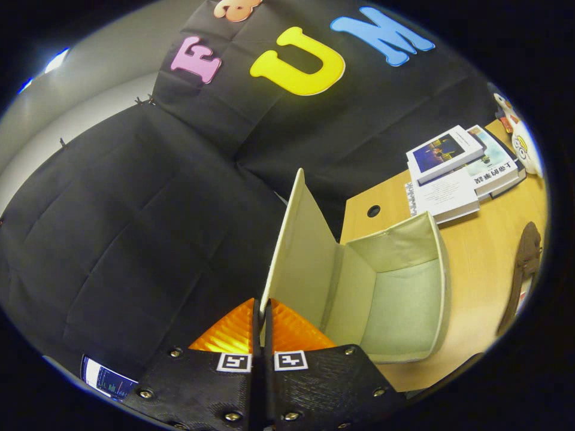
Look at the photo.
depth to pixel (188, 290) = 59 centimetres
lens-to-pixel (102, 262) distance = 42 centimetres
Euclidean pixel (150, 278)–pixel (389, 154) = 104 centimetres
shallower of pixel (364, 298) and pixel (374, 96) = pixel (364, 298)
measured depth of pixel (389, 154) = 69 centimetres
